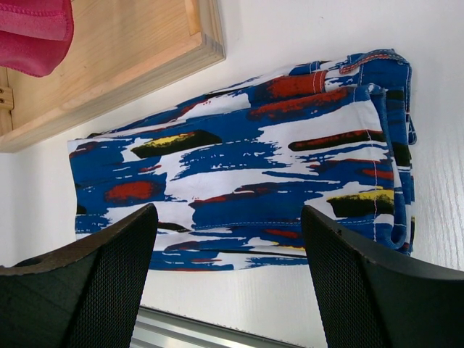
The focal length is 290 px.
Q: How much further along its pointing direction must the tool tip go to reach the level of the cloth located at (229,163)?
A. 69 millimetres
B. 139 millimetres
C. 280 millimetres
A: B. 139 millimetres
